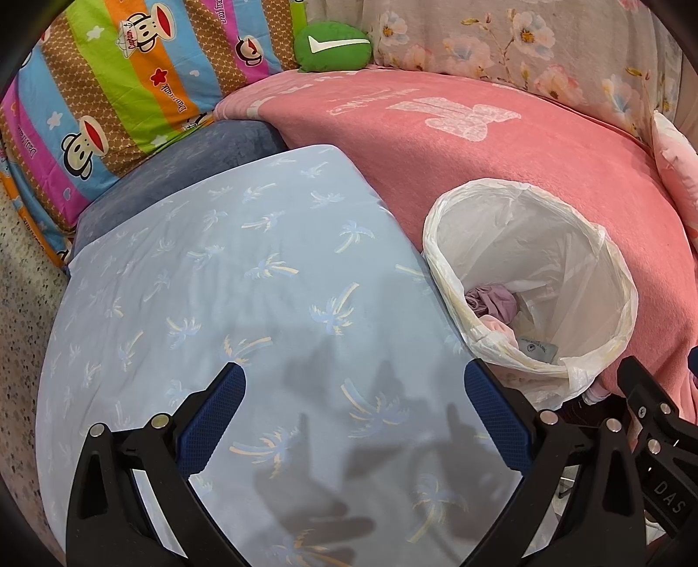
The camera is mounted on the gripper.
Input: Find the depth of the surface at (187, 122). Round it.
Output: 75cm.
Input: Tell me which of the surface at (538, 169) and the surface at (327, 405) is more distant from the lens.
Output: The surface at (538, 169).
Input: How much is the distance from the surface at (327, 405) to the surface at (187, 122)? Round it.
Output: 112cm.
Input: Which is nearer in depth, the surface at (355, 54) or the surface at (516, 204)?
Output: The surface at (516, 204).
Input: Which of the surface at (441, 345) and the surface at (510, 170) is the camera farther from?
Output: The surface at (510, 170).
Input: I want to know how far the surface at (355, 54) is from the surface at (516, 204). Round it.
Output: 109cm.
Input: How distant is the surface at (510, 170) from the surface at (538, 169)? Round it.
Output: 5cm.
